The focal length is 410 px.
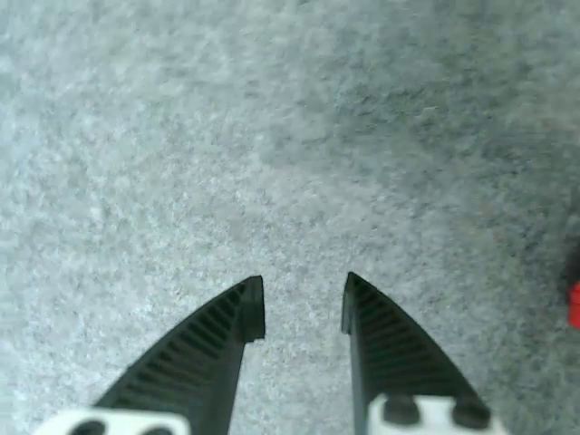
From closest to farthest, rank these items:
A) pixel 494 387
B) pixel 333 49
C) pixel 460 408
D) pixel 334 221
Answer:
pixel 460 408 < pixel 333 49 < pixel 334 221 < pixel 494 387

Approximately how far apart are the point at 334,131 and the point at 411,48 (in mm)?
49

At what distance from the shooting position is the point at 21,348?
229 millimetres

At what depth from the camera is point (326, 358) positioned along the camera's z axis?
8.82 inches

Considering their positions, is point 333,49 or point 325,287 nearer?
point 333,49

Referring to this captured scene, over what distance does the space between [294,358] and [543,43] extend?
19.4 cm

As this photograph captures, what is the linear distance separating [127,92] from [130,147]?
2.5 centimetres

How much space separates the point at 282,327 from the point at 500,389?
126mm

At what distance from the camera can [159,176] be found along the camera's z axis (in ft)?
0.657

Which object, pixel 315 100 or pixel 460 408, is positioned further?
pixel 315 100

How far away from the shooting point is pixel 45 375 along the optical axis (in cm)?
23.3

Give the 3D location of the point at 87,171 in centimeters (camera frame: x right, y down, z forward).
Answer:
(-9.8, -2.3, 20.1)

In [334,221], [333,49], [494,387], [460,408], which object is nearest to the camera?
[460,408]

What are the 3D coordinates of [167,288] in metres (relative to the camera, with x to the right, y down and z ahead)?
(-0.064, 0.037, 0.217)

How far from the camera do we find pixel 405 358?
93 mm

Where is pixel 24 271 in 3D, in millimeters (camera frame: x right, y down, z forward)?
(-139, 28, 216)

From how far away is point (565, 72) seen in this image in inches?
7.22

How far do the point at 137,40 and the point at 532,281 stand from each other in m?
0.224

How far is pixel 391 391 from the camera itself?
8.2 cm

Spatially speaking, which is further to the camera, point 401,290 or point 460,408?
point 401,290

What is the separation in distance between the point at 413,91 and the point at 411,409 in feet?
0.487

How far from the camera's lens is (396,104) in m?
0.188

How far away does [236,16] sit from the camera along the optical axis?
18.1 cm
